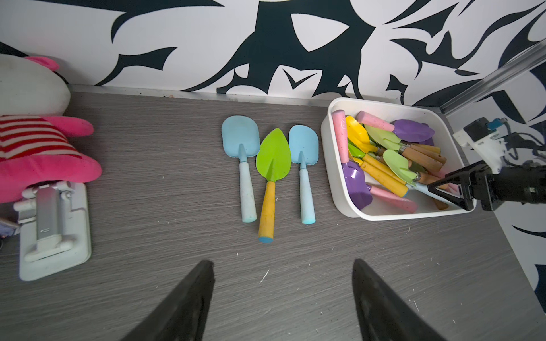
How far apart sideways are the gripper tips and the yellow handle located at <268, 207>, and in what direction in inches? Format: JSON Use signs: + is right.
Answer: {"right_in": -0.7}
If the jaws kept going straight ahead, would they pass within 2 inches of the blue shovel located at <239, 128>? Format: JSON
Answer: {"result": false}
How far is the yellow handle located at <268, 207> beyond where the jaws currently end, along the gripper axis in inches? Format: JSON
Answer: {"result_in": 8.0}
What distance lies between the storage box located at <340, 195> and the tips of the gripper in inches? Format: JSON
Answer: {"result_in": 11.6}
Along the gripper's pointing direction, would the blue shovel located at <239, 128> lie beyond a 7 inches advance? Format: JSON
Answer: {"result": true}
